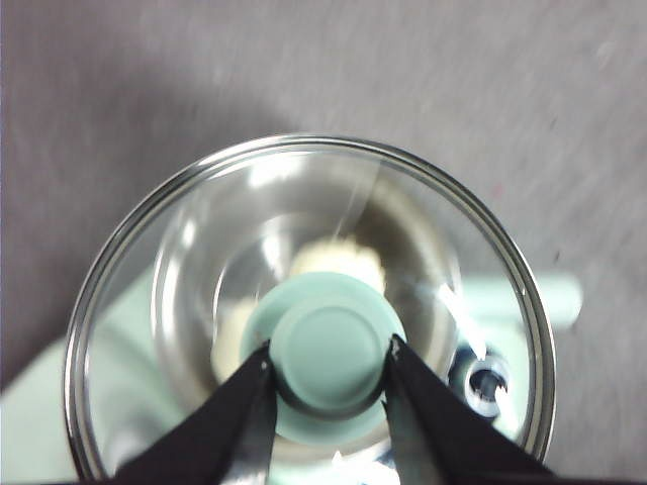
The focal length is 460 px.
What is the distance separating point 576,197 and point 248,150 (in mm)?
359

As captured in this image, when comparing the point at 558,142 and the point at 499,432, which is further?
the point at 558,142

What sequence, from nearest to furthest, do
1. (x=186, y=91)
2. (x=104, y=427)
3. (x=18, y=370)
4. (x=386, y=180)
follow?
1. (x=104, y=427)
2. (x=386, y=180)
3. (x=18, y=370)
4. (x=186, y=91)

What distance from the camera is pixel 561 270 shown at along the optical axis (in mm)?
404

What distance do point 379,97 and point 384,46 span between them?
5.2 cm

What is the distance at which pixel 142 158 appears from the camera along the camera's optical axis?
381mm

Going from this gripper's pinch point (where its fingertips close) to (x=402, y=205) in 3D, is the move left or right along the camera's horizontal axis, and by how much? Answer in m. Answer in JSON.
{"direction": "right", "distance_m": 0.028}

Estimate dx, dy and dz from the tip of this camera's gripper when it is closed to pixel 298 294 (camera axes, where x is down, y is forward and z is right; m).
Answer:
(-0.015, 0.003, -0.010)

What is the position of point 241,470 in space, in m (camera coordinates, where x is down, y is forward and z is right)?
(0.044, 0.089, -0.017)

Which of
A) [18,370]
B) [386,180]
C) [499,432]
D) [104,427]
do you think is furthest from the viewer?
[18,370]

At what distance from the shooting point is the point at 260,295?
180mm

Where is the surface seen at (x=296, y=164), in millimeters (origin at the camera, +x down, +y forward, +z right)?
(-30, 175, -13)

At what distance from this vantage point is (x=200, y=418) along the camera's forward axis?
0.083m

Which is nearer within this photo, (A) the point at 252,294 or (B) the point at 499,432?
(B) the point at 499,432

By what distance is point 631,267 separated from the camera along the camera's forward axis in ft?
1.354

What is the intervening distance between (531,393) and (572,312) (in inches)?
5.09

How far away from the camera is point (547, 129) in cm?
43.3

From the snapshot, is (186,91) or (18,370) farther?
(186,91)

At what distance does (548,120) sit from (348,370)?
412mm

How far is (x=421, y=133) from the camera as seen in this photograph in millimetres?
418

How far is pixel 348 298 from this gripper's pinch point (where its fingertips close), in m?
0.020

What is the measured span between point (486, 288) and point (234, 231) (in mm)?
165

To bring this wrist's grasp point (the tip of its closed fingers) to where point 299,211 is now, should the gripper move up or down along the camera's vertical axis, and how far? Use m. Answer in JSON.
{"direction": "up", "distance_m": 0.042}

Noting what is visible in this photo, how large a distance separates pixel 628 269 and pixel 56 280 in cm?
47.8

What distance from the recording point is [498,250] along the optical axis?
17.6 centimetres

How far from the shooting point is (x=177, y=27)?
0.409 m

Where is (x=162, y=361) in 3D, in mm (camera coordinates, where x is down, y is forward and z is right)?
(43, 167, -61)
